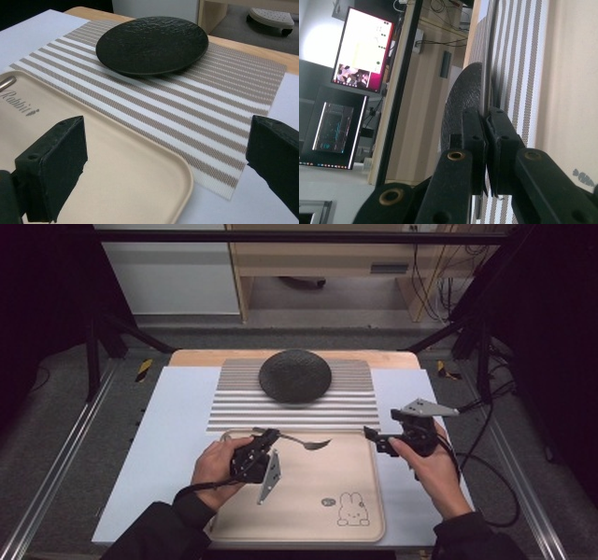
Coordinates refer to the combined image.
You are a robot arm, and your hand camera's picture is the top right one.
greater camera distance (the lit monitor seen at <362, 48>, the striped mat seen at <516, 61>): lit monitor
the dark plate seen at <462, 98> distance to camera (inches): 16.5
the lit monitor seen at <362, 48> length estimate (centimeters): 58.3
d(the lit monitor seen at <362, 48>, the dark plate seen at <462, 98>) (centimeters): 146.8
